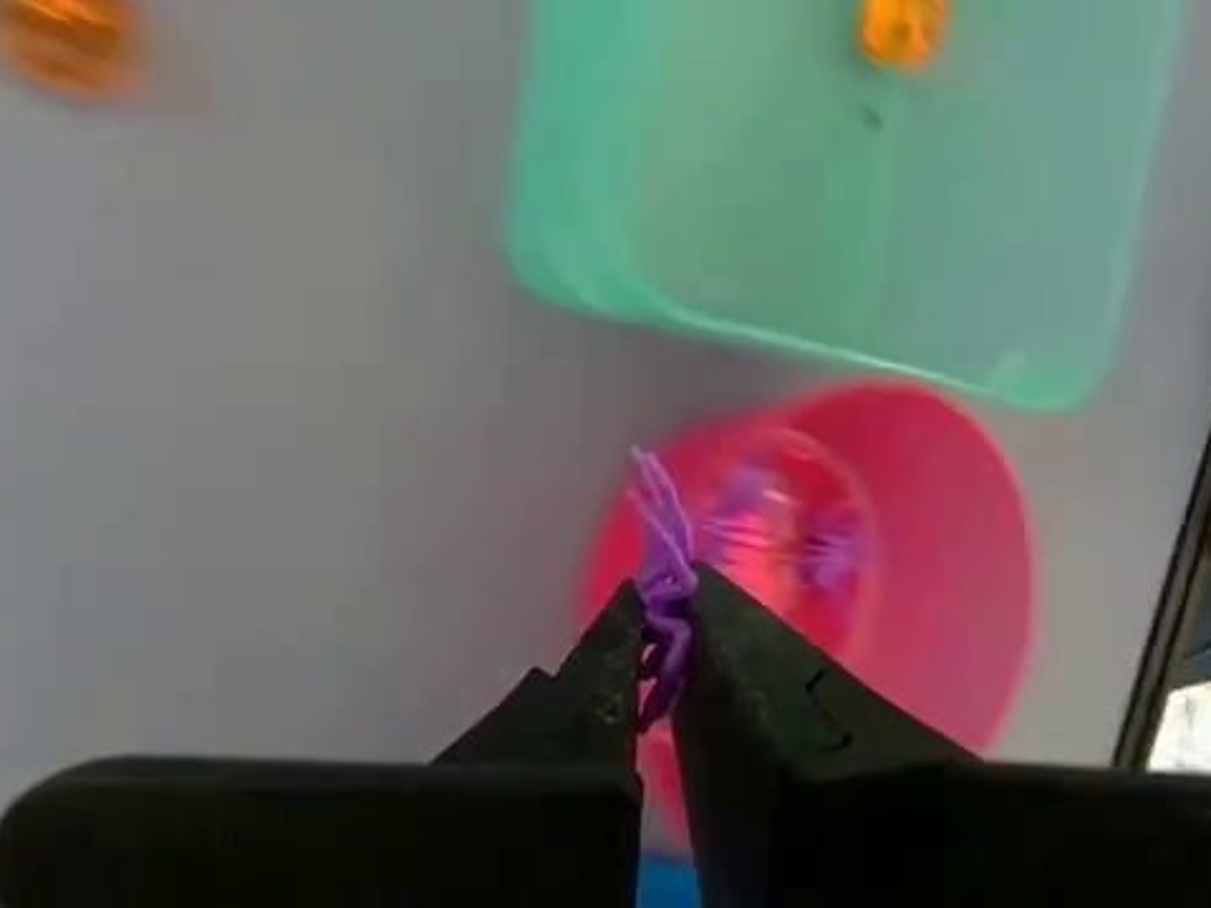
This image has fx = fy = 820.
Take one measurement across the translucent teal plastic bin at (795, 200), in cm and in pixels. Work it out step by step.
Real size ~ 13.7 cm
Opposite edges: (521, 134), (1140, 208)
Apparent size = sqrt((1140 - 521)**2 + (208 - 134)**2) = 623 px
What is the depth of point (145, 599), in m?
0.17
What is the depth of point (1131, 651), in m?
0.32
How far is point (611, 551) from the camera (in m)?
0.21
